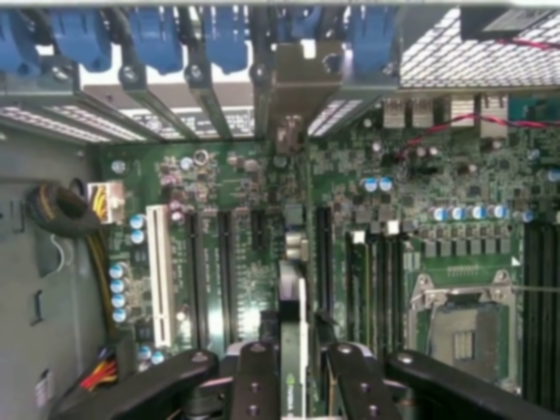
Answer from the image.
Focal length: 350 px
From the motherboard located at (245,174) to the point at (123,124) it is 81 millimeters.
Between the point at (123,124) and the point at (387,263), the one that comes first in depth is the point at (123,124).
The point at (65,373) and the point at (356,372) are 162 millimeters apart.
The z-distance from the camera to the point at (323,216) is 220 millimeters.
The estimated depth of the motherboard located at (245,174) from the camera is 219 millimeters.
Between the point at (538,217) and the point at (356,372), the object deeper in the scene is the point at (538,217).
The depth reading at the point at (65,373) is 177 millimeters.
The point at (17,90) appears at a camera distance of 104 millimeters.
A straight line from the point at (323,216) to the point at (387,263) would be 52 millimeters long.
